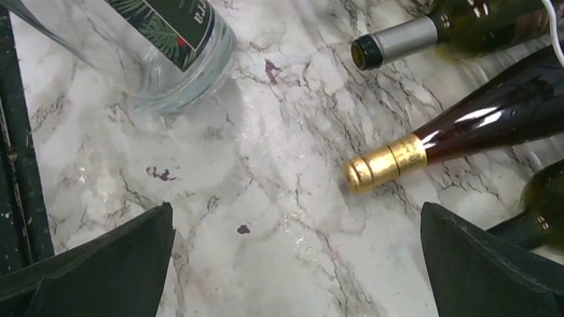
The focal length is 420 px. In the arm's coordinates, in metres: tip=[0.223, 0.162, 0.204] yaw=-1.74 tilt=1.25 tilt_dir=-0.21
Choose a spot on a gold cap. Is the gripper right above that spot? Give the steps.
Gold cap: at (383, 164)
Going straight down, the gripper lands at: (277, 277)
Error right in the image ≈ 0.079 m
Error up in the image ≈ 0.080 m
Image right, in the arm's axes = (cos(yaw), sin(yaw)) = (cos(-1.74), sin(-1.74)) = (-0.168, -0.986)
Image up, in the arm's axes = (-sin(yaw), cos(yaw)) = (0.986, -0.168)
Move = error right · image right + error up · image up = 0.079 · (-0.168, -0.986) + 0.080 · (0.986, -0.168) = (0.066, -0.091) m
Target = tip + move = (0.223, 0.162) + (0.066, -0.091) = (0.289, 0.071) m
Distance to move = √(0.066² + (-0.091)²) = 0.112 m
Lined up (within 0.02 m)? 0.112 ≥ 0.02, so no
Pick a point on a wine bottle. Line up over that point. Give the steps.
Wine bottle: at (157, 5)
Going straight down, the gripper lands at: (277, 277)
Error right in the image ≈ -0.081 m
Error up in the image ≈ 0.149 m
Image right, in the arm's axes = (cos(yaw), sin(yaw)) = (cos(-1.74), sin(-1.74)) = (-0.168, -0.986)
Image up, in the arm's axes = (-sin(yaw), cos(yaw)) = (0.986, -0.168)
Move = error right · image right + error up · image up = -0.081 · (-0.168, -0.986) + 0.149 · (0.986, -0.168) = (0.161, 0.055) m
Target = tip + move = (0.223, 0.162) + (0.161, 0.055) = (0.384, 0.217) m
Distance to move = √(0.161² + 0.055²) = 0.170 m
Lined up before moving (within 0.02 m)? 0.170 ≥ 0.02, so no
